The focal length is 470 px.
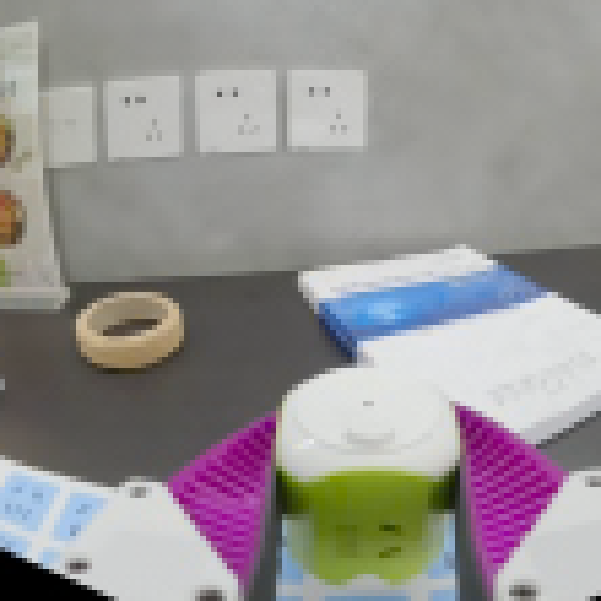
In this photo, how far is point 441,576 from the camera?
0.170 m

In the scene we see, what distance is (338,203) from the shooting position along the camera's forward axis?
53.9cm

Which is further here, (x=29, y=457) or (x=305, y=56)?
(x=305, y=56)

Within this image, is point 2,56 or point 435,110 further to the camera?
point 435,110

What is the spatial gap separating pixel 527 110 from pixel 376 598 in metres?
0.567

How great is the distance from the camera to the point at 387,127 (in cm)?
50.9

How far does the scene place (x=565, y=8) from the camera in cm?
46.1

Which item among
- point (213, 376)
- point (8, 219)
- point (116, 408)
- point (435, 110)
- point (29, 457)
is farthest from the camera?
point (435, 110)

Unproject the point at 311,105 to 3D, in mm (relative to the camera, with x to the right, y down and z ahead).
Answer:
(9, -211, 485)

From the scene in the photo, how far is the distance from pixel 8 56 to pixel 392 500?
1.696ft

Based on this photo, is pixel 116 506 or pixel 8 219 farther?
pixel 8 219

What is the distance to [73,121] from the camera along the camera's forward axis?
46.1 centimetres

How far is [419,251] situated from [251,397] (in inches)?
12.77

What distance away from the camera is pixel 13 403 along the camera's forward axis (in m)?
0.325

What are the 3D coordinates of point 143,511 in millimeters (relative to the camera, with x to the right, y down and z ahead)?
(-36, 49, 96)

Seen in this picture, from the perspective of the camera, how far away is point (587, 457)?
0.255m

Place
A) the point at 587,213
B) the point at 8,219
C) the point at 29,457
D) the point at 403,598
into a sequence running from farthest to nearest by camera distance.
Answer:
the point at 587,213 → the point at 8,219 → the point at 29,457 → the point at 403,598

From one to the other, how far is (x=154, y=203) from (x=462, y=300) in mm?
349

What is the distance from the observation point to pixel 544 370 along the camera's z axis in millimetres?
318

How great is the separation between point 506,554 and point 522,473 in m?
0.034

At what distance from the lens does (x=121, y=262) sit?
539mm

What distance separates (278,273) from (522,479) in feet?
1.560

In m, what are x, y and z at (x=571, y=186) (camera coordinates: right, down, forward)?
(0.375, -0.149, 0.567)
